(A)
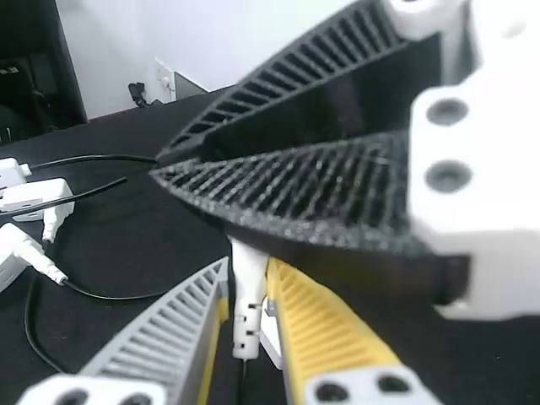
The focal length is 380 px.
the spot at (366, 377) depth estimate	3 inches
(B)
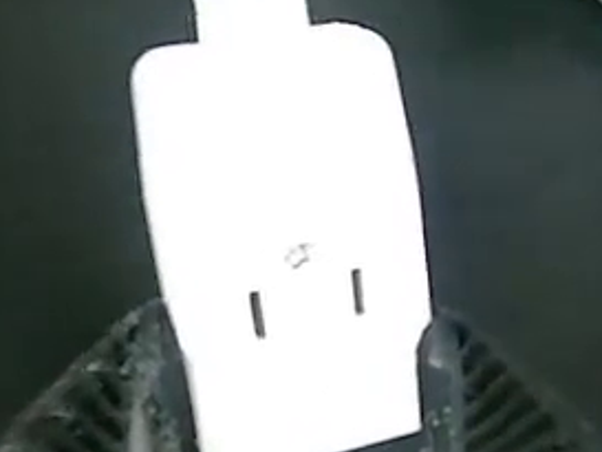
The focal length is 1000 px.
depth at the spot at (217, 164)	5 inches
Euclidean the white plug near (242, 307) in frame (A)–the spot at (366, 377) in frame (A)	2 inches
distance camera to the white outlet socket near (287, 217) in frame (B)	5 inches
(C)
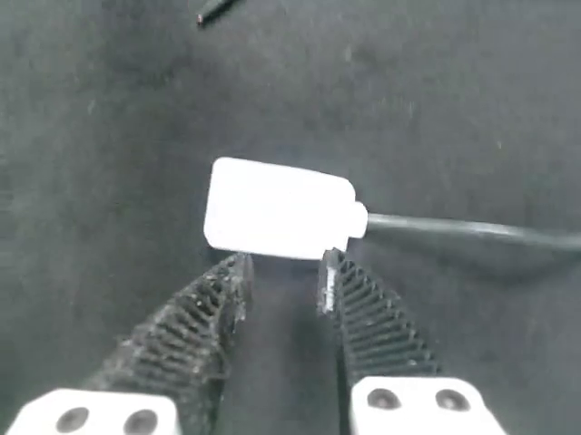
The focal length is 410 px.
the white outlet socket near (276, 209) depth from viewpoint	6 inches
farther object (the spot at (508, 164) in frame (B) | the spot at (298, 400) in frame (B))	The spot at (508, 164) in frame (B)
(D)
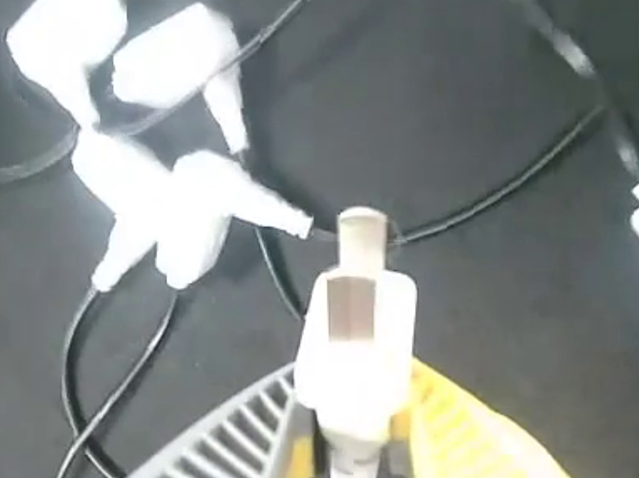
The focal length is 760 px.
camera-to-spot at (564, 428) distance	12 inches
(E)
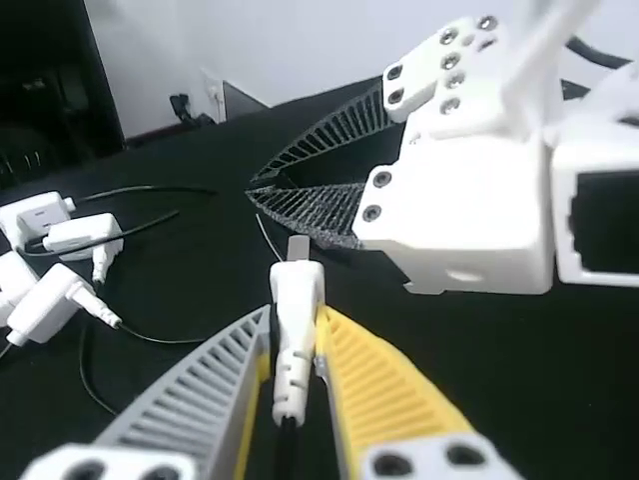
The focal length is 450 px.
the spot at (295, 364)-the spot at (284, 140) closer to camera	The spot at (295, 364)
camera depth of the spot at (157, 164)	18 inches
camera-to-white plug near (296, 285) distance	5 inches
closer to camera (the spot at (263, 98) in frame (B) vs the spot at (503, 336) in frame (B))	The spot at (263, 98) in frame (B)
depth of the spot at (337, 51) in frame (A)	3 inches
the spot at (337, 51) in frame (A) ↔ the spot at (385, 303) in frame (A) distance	10 inches
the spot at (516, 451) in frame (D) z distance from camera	4 inches
